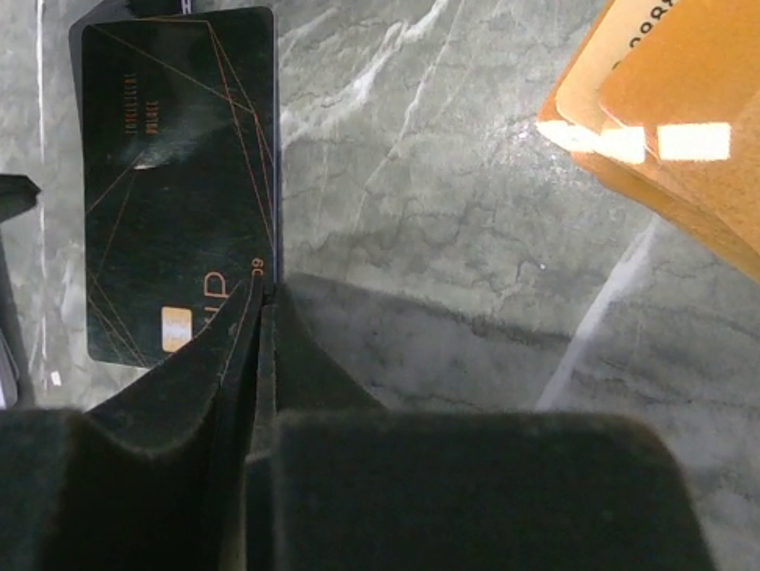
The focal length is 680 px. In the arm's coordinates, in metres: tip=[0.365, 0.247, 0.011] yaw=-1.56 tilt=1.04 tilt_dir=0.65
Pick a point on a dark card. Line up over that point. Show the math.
Dark card: at (180, 150)
Spot straight below the gripper: (285, 292)
Offset right in the image ≈ -0.027 m
Offset up in the image ≈ 0.031 m
Image right, in the arm's axes = (cos(yaw), sin(yaw)) = (cos(-1.56), sin(-1.56)) = (0.011, -1.000)
Image up, in the arm's axes = (-sin(yaw), cos(yaw)) = (1.000, 0.011)
Move = offset right * image right + offset up * image up = -0.027 * (0.011, -1.000) + 0.031 * (1.000, 0.011) = (0.031, 0.027) m
New position = tip + move = (0.365, 0.247) + (0.031, 0.027) = (0.396, 0.274) m
Length of the move = sqrt(0.031^2 + 0.027^2) = 0.041 m
Lined up already (within 0.02 m)? 0.041 >= 0.02, so no
